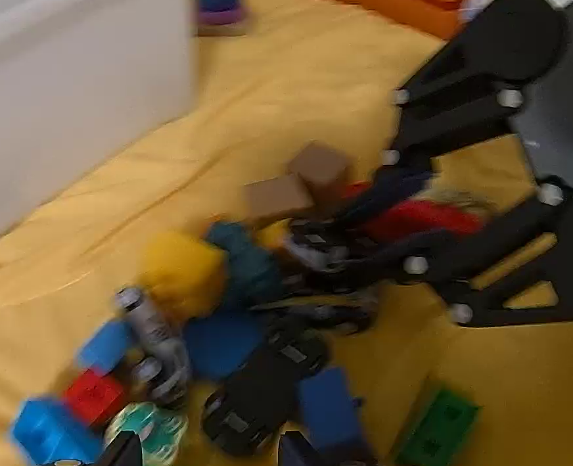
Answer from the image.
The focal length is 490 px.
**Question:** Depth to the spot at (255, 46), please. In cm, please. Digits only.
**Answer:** 41.3

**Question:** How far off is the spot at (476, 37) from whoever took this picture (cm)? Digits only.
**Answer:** 17.0

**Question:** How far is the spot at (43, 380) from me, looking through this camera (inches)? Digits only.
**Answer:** 7.9

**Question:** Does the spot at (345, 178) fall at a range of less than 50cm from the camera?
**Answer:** yes

